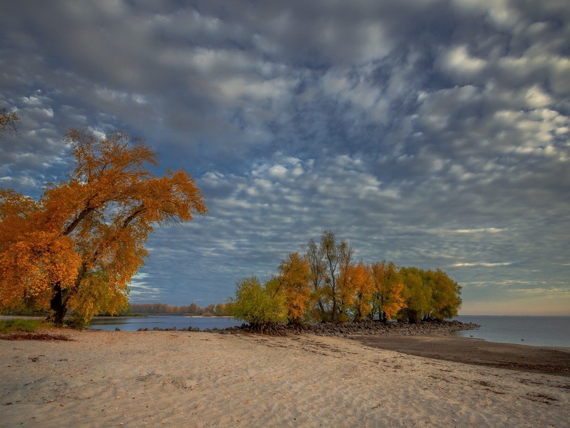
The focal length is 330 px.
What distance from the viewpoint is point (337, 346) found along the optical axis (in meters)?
25.6

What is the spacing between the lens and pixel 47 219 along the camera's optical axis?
74.0 feet

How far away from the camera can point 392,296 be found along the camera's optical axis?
64.2 m

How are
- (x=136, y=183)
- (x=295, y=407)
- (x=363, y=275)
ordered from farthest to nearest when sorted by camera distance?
(x=363, y=275) > (x=136, y=183) > (x=295, y=407)

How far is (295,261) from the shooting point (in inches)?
1689

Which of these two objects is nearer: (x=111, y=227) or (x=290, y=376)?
(x=290, y=376)

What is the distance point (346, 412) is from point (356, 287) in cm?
4792

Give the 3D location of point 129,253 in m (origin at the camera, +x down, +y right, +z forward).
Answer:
(3.13, -12.24, 25.65)

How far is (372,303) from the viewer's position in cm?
6403

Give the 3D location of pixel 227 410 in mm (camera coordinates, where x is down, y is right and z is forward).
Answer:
(5079, -1464, 8410)

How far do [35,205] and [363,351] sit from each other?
25.6m

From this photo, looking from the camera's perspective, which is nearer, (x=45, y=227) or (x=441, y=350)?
(x=45, y=227)

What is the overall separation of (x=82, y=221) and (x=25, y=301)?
6739 mm

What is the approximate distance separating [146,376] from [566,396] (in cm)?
1564

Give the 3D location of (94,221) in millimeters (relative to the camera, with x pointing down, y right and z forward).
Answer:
(576, -15345, 26297)

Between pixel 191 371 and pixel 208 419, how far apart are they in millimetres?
5036

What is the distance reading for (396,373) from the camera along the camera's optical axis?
15267mm

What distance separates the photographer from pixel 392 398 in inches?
425

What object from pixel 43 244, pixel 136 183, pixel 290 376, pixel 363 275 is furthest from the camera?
pixel 363 275

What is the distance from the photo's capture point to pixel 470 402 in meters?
10.9

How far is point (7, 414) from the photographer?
22.5 feet

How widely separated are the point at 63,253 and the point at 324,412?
19748mm

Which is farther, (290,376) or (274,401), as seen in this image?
(290,376)
